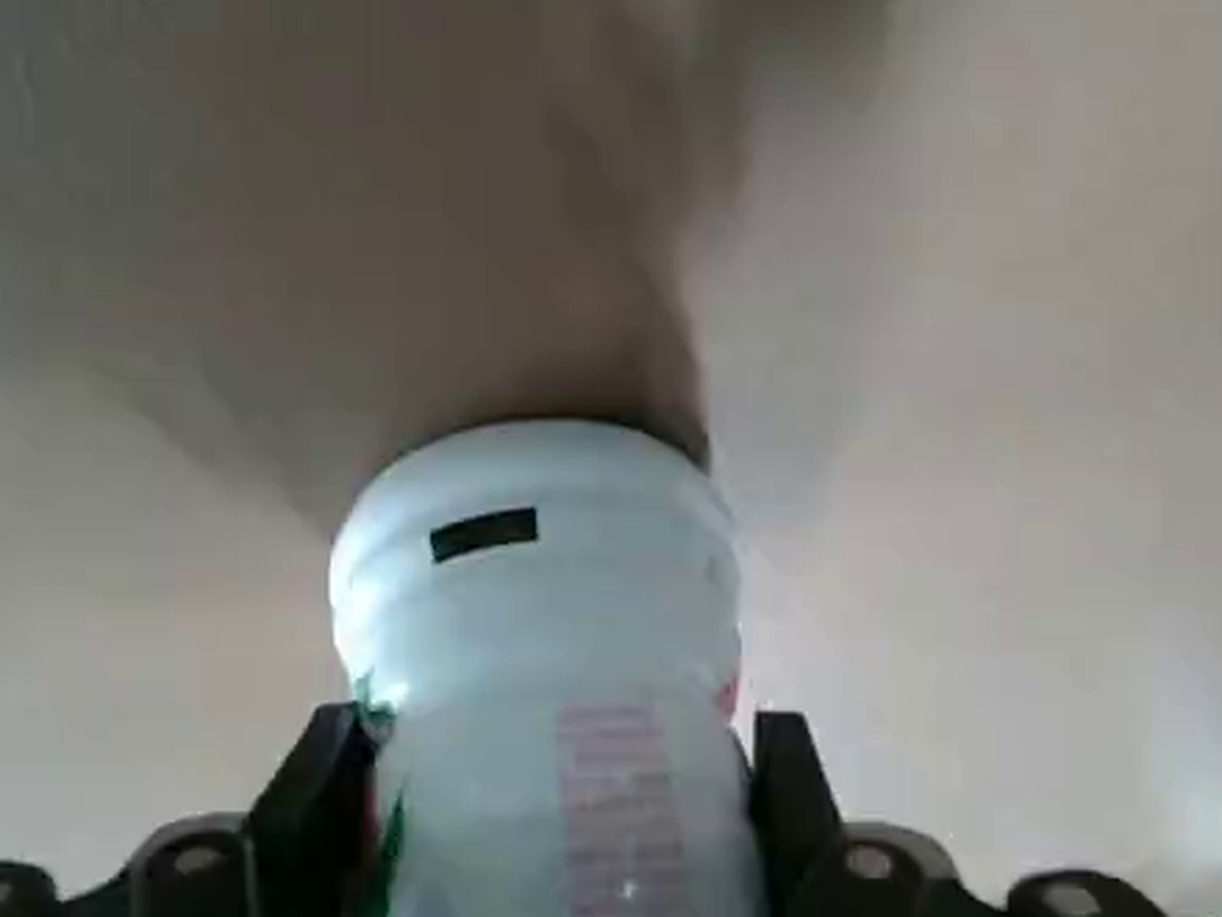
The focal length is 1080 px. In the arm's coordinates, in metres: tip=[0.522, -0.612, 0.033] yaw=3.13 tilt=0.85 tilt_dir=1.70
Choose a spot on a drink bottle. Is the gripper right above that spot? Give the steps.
Drink bottle: at (542, 643)
Going straight down, the gripper lands at: (539, 530)
Error right in the image ~ 0.000 m
Error up in the image ~ 0.029 m (measured in the arm's xy plane; from this camera angle, the point appears below the landing spot)
Image right, in the arm's axes = (cos(yaw), sin(yaw)) = (cos(3.13), sin(3.13)) = (-1.000, 0.012)
Image up, in the arm's axes = (-sin(yaw), cos(yaw)) = (-0.012, -1.000)
Move = error right * image right + error up * image up = 0.000 * (-1.000, 0.012) + 0.029 * (-0.012, -1.000) = (0.000, -0.029) m
Target = tip + move = (0.522, -0.612) + (0.000, -0.029) = (0.522, -0.641) m
Distance to move = sqrt(0.000**2 + (-0.029)**2) = 0.029 m
Lined up (within 0.02 m)? 0.029 >= 0.02, so no
